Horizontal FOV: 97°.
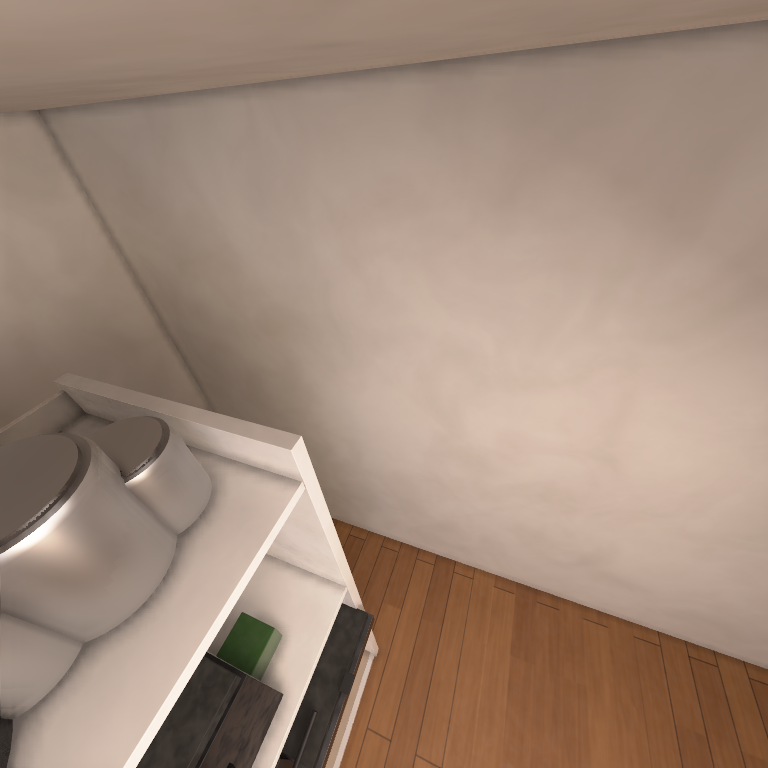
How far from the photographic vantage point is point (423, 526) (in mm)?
2315

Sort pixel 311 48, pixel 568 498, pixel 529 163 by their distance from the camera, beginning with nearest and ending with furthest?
pixel 311 48
pixel 529 163
pixel 568 498

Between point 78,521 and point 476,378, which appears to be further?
point 476,378

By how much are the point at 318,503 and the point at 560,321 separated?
0.923 metres

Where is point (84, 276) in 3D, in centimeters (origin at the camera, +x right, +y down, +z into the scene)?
(-134.4, -48.3, 150.1)

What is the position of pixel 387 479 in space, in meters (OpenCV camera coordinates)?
(0.022, 0.595, 2.084)

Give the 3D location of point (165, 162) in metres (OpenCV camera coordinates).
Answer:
(-0.793, -0.804, 1.214)

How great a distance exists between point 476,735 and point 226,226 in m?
2.796

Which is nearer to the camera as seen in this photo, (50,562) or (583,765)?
(50,562)

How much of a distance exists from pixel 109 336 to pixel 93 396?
0.906 metres

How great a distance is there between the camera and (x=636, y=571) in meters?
1.773

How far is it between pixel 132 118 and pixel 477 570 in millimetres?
3020

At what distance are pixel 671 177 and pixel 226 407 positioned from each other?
7.679 ft

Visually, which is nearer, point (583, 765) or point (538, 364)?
point (538, 364)

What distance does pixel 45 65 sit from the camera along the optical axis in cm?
34.7

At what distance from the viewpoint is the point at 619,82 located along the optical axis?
704 mm

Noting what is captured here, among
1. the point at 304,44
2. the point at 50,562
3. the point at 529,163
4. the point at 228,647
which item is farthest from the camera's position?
the point at 228,647

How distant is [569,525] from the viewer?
5.663 ft

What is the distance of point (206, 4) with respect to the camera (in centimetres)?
19.8

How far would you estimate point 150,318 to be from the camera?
1.812 meters

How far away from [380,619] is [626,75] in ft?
9.040

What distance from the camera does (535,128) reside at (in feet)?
2.617

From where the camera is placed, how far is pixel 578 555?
6.135ft
